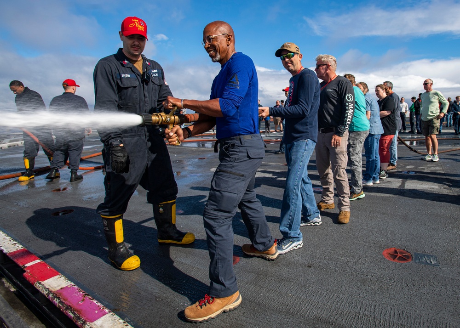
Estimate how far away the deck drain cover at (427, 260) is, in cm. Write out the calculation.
Edge pixels: (413, 257), (437, 260)
Actual span ≈ 22.0 cm
Apparent span = √((437 - 413)² + (260 - 257)²) = 24 px
Focal length ≈ 300 px
Depth = focal length · actual span / apparent span = 300 · 22.0 / 24 = 275.0 cm
